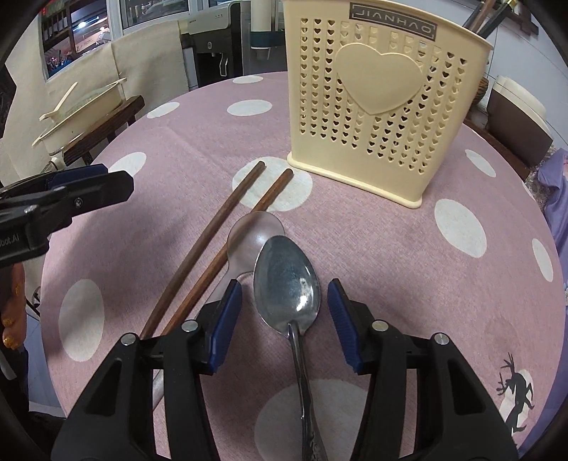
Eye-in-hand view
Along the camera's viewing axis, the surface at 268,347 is 11 cm out.
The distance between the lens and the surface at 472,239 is 15 cm.
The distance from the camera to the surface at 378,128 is 14 cm.
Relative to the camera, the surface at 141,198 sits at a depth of 18 cm.
